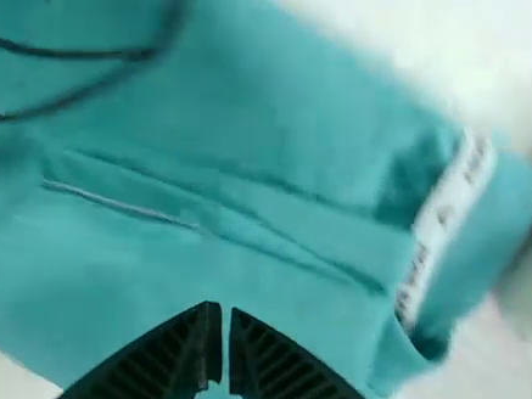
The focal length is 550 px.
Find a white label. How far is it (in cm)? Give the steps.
Position in the image: (446, 213)
Edges: (396, 314), (484, 136)
Size in the image = √((484 − 396)² + (314 − 136)²) = 199 px
Actual size ≈ 5.6 cm
Depth = focal length × actual size ÷ size in the image = 550 × 5.6 ÷ 199 = 15.5 cm
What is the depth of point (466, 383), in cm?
18.3
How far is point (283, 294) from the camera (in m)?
0.156
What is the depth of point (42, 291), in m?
0.160
